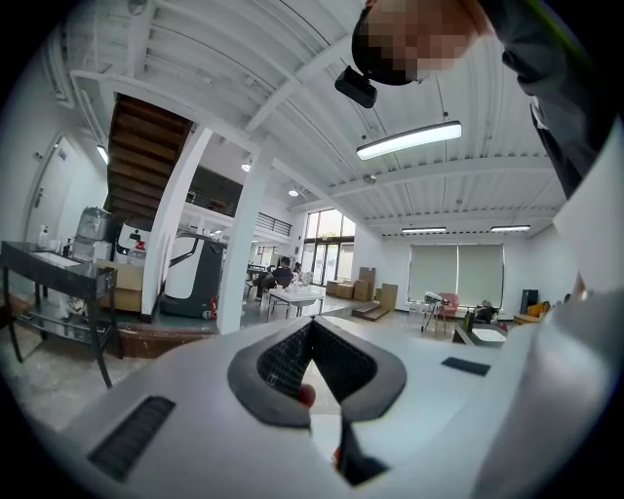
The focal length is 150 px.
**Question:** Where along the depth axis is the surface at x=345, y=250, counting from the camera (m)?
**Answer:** 5.87

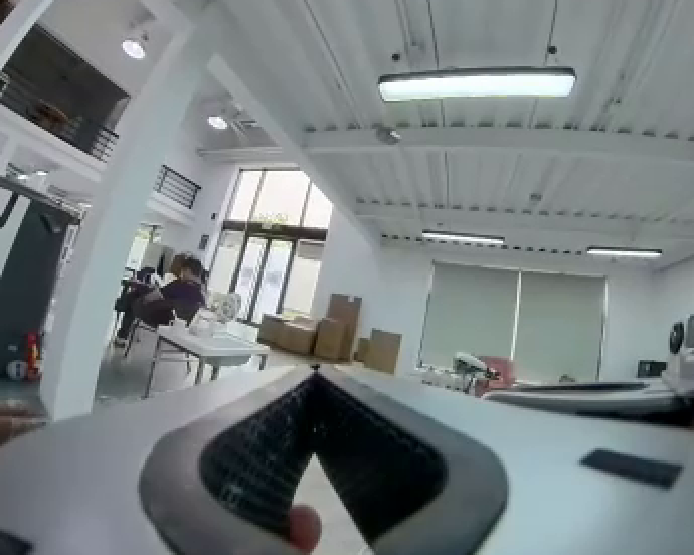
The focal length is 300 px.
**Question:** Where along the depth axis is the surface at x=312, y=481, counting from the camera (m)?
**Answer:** 1.91

